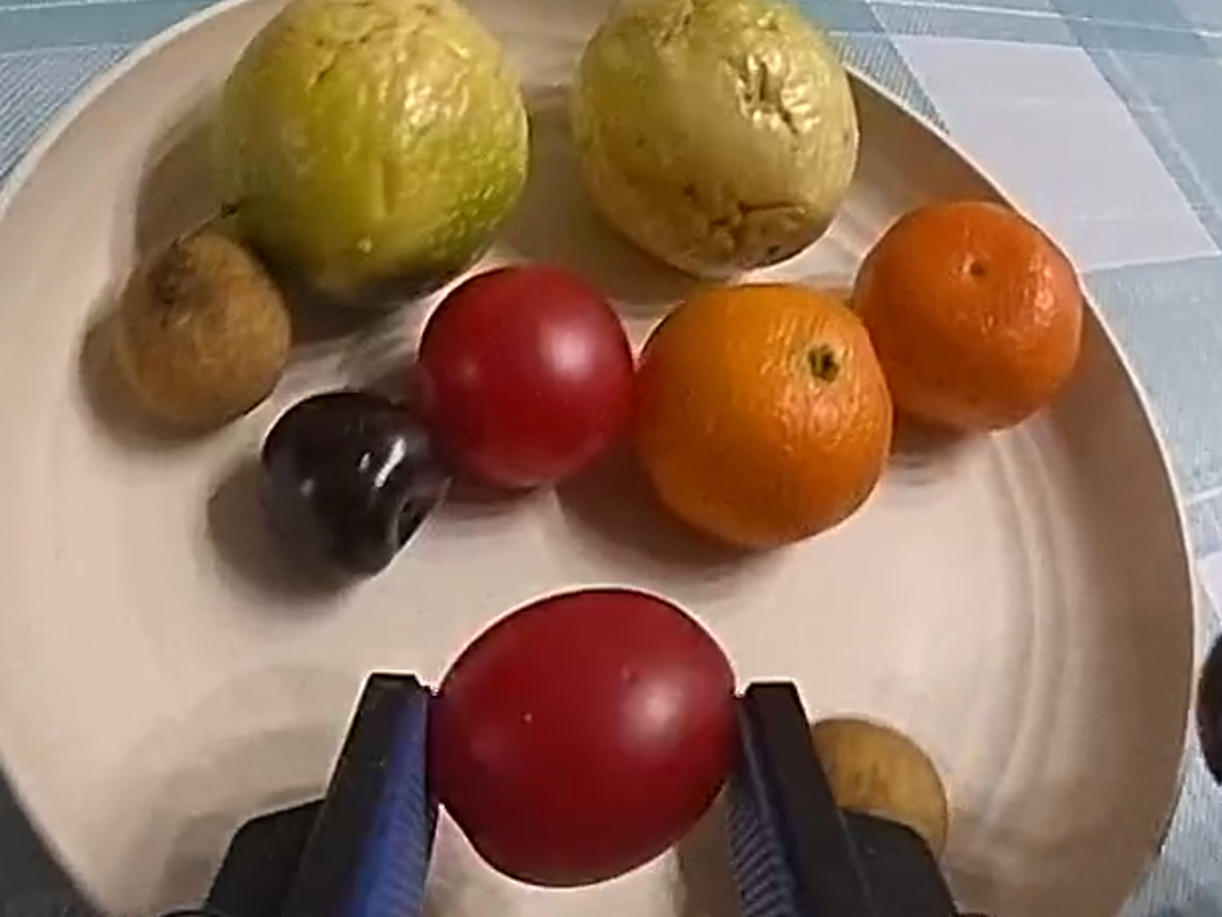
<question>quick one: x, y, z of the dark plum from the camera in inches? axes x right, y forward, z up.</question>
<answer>[-1.2, 6.2, -0.4]</answer>
